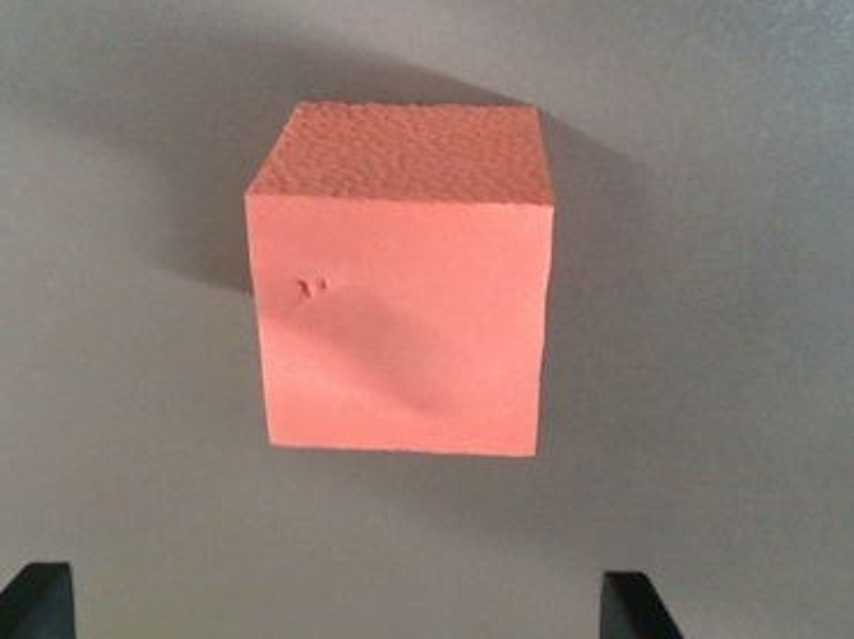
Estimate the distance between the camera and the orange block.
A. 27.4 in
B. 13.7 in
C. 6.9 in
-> C
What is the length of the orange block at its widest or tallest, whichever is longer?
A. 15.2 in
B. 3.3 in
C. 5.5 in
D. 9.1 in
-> B
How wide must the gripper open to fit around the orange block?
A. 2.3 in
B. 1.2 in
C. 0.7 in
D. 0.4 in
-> A
